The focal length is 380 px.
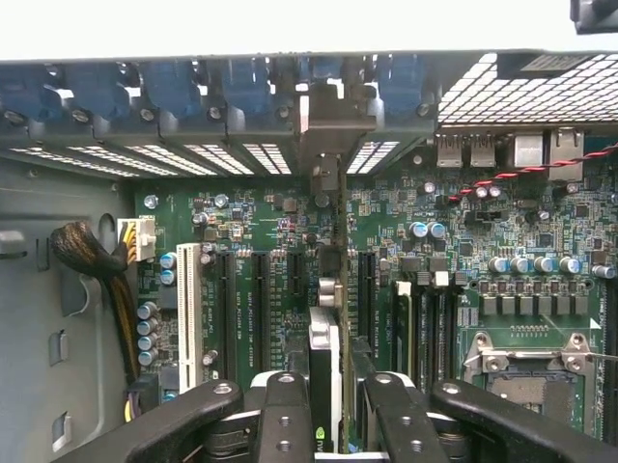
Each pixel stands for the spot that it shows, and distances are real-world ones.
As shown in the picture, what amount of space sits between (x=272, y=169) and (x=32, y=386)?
13.9cm

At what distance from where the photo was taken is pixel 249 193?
22.1 centimetres

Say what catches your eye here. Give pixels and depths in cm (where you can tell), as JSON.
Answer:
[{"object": "green motherboard", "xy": [271, 222], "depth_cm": 22.1}, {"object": "CPU socket", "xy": [526, 370], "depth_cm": 21.9}, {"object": "gpu", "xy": [328, 290]}]

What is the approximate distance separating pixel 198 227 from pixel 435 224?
13.5 centimetres

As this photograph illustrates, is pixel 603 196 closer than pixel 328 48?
No

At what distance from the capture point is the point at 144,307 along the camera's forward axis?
217 mm

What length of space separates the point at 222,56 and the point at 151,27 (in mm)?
14

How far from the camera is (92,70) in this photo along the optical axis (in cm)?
9.7

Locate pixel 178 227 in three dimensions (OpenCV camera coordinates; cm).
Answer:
(-7.6, -0.5, 22.2)

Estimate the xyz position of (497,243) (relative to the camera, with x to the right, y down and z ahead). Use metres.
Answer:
(0.110, 0.004, 0.219)

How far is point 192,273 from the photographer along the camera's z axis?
0.21 m

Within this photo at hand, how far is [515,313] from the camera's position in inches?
8.55

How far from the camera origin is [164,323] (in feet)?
0.73

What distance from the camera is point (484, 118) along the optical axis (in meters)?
0.17

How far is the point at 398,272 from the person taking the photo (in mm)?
221

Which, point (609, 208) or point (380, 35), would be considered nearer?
point (380, 35)

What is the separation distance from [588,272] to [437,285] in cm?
9.5

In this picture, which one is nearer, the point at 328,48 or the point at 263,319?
the point at 328,48
